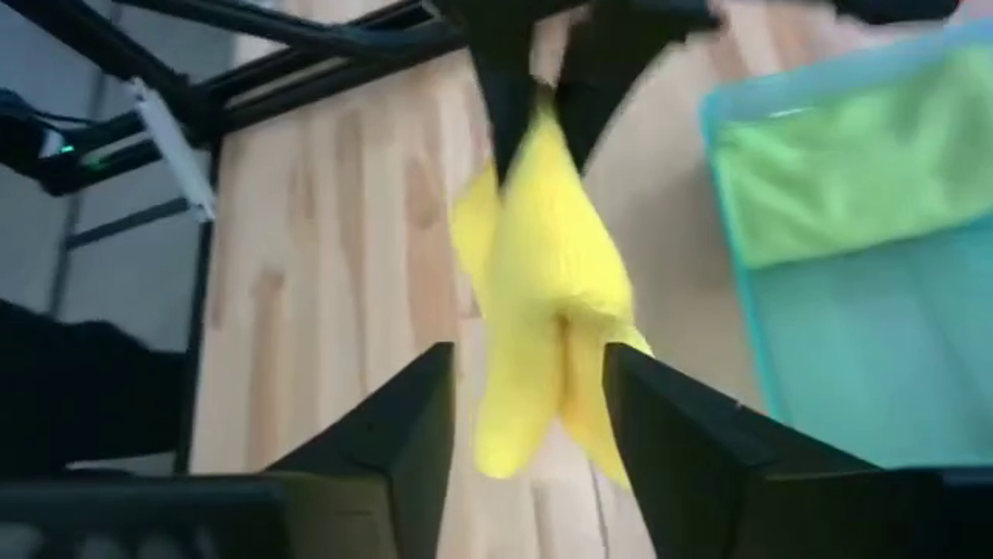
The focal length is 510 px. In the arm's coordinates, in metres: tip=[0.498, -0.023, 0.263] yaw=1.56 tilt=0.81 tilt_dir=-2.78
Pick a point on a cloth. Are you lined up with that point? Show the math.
Cloth: at (536, 250)
Going straight down, the gripper lands at: (571, 387)
Offset right in the picture ≈ -0.003 m
Offset up in the picture ≈ 0.032 m
Picture right, in the arm's axes = (cos(yaw), sin(yaw)) = (cos(1.56), sin(1.56)) = (0.011, 1.000)
Picture up, in the arm's axes = (-sin(yaw), cos(yaw)) = (-1.000, 0.011)
Move = offset right × picture right + offset up × picture up = -0.003 × (0.011, 1.000) + 0.032 × (-1.000, 0.011) = (-0.032, -0.003) m
New position = tip + move = (0.498, -0.023) + (-0.032, -0.003) = (0.466, -0.026) m
Distance to move = √((-0.032)² + (-0.003)²) = 0.032 m
Lined up (within 0.02 m)? 0.032 ≥ 0.02, so no
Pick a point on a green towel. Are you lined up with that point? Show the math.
Green towel: at (854, 173)
Going straight down, the gripper lands at: (571, 387)
Offset right in the picture ≈ 0.141 m
Offset up in the picture ≈ 0.152 m
Picture right, in the arm's axes = (cos(yaw), sin(yaw)) = (cos(1.56), sin(1.56)) = (0.011, 1.000)
Picture up, in the arm's axes = (-sin(yaw), cos(yaw)) = (-1.000, 0.011)
Move = offset right × picture right + offset up × picture up = 0.141 × (0.011, 1.000) + 0.152 × (-1.000, 0.011) = (-0.150, 0.143) m
New position = tip + move = (0.498, -0.023) + (-0.150, 0.143) = (0.348, 0.120) m
Distance to move = √((-0.150)² + 0.143²) = 0.207 m
Lined up (within 0.02 m)? 0.207 ≥ 0.02, so no
